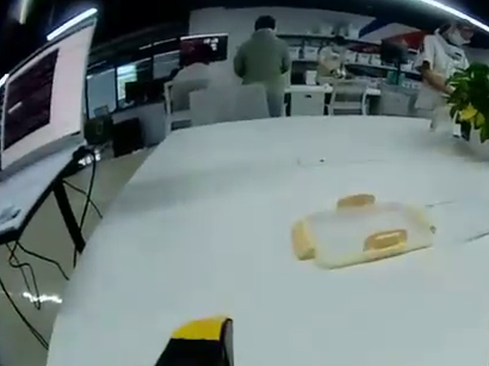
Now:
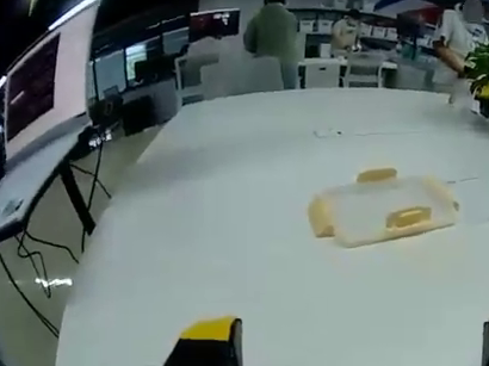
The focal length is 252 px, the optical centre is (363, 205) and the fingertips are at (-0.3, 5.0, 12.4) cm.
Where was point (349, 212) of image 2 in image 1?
[329, 235]
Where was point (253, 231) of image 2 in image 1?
[239, 254]
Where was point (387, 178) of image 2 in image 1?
[365, 203]
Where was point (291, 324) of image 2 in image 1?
[277, 339]
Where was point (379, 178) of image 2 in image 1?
[359, 203]
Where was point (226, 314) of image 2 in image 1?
[216, 315]
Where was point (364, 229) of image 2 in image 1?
[344, 251]
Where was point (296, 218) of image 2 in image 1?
[279, 242]
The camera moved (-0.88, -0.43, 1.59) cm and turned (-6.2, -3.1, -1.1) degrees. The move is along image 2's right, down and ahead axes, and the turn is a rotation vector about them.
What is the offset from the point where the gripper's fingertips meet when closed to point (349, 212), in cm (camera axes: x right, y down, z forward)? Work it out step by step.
In image 1: (329, 235)
Lens distortion: small
Without the rotation = (329, 235) rotated by (6.2, 3.1, 1.1) degrees = (343, 207)
Shift in x = 343 - 349 = -6 px, too small to triangulate
Estimated depth: about 32.3 cm
Right of the camera = (x - centre x) * depth / focal length = (349 - 363) * 32.3 / 252 = -1.8 cm
Down from the camera = (y - centre y) * depth / focal length = (212 - 205) * 32.3 / 252 = 0.9 cm
From the fingertips = (right, down, depth) - fingertips = (-1.8, 0.9, 32.3) - (-0.3, 5.0, 12.4) = (-1.5, -4.1, 19.9) cm
Would closing now pinch that exact spot? no
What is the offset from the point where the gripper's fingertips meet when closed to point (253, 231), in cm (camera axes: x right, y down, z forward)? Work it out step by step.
In image 1: (239, 254)
Lens distortion: too large to triangulate
Estimated depth: about 27.9 cm
Right of the camera: about -13.1 cm
Down from the camera: about 3.1 cm
From the fingertips = (right, down, depth) - fingertips = (-13.1, 3.1, 27.9) - (-0.3, 5.0, 12.4) = (-12.8, -1.9, 15.5) cm
Would closing now pinch that exact spot? no
